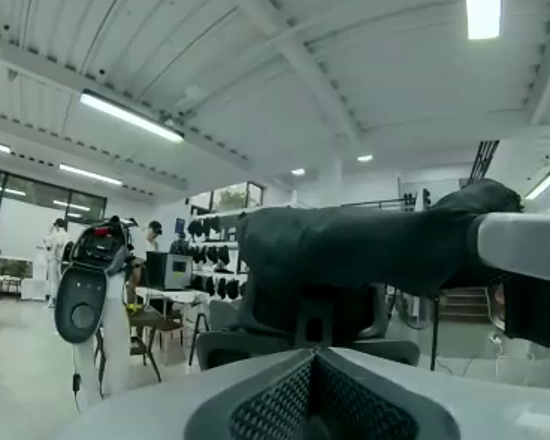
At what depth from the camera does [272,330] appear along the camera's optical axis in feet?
1.52

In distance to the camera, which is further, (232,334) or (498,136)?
(498,136)

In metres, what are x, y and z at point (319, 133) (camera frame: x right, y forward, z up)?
(0.571, 2.927, 1.174)

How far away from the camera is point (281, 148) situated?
11.328 ft

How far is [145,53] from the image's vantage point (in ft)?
5.80

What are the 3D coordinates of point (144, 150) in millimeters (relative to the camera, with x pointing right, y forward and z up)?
(-2268, 3686, 1193)

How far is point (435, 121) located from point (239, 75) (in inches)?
86.79

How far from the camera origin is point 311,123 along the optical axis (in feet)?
8.90

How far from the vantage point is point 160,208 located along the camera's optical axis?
5.65m

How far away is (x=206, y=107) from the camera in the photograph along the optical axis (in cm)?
257.4

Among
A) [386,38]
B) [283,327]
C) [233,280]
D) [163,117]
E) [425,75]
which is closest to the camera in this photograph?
[283,327]

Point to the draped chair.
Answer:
[347,244]

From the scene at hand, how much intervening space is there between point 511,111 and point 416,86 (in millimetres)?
1238

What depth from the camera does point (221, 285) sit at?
290.6 cm

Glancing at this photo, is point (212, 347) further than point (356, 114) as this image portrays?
No

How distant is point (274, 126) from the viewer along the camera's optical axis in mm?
2881

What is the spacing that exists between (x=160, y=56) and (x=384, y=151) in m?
2.67

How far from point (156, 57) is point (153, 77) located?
0.923ft
